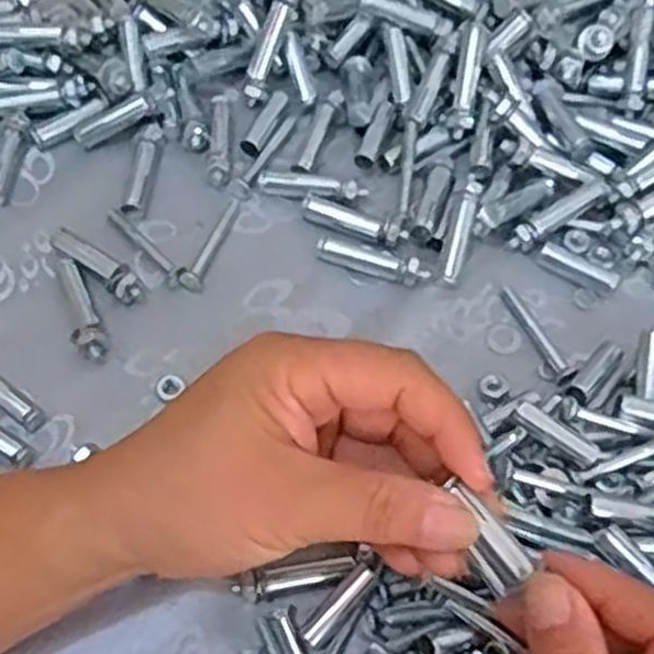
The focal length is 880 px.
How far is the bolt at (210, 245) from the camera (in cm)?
43.5
